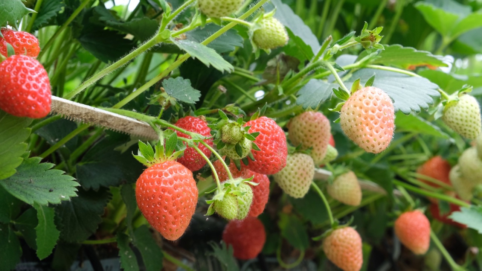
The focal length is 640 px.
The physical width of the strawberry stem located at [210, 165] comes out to 0.2 centimeters.
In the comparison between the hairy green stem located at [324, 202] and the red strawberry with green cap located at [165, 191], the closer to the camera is the red strawberry with green cap.
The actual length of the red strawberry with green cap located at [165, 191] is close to 4.8 centimeters.
